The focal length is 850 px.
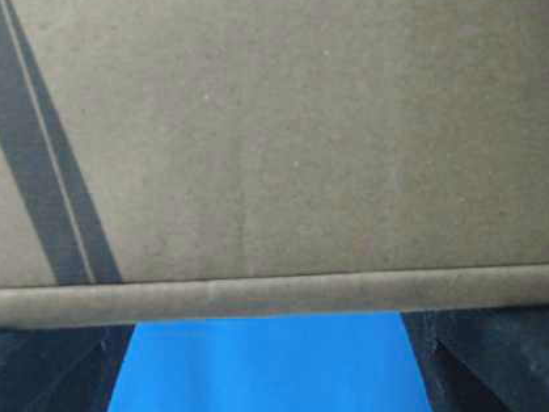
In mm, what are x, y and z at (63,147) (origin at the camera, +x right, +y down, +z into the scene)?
(-24, -7, 96)

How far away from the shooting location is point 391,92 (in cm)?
9.7

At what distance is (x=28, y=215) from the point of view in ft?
0.322

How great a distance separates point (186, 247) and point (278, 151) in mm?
16

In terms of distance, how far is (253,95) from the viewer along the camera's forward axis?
96 millimetres

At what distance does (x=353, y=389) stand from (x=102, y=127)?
1.488 feet

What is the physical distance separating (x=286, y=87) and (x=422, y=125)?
0.64 inches

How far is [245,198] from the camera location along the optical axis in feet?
0.325

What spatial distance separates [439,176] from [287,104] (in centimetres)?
2.0

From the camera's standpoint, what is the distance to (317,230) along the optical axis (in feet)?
0.330

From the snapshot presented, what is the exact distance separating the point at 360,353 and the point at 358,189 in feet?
1.445

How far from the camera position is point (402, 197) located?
10.0 centimetres

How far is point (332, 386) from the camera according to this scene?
52.4 cm

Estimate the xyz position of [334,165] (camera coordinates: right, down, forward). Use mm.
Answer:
(7, -5, 99)

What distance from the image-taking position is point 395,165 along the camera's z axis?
9.9 cm

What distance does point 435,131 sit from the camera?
9.8cm

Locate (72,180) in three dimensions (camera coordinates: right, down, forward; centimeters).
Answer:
(-2.3, -0.3, 9.7)
